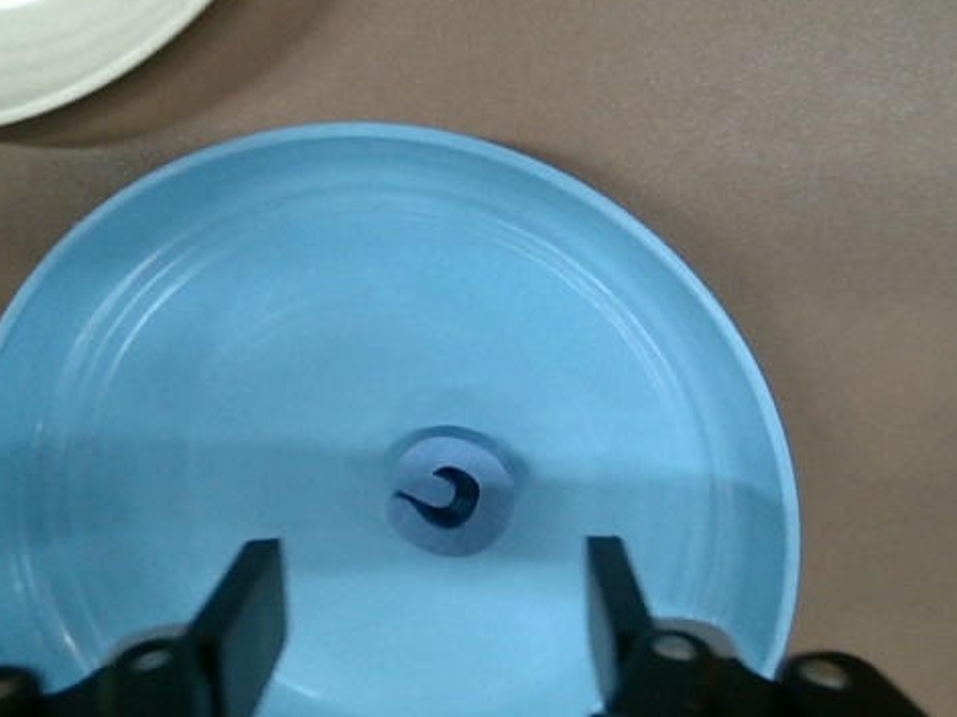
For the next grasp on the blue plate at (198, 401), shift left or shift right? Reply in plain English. To reach the blue plate at (198, 401), the hand has to go left.
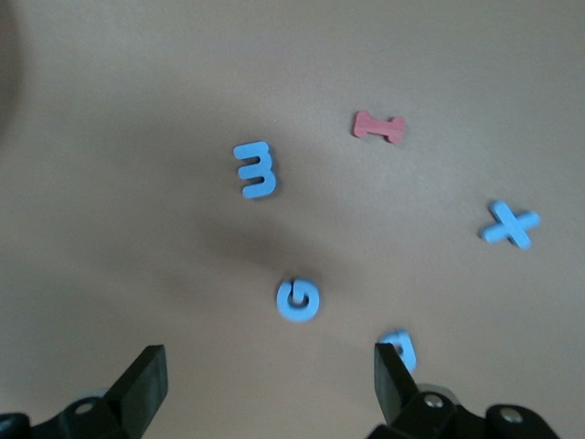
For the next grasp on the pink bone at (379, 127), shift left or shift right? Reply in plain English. To reach the pink bone at (379, 127), the hand has to go right.
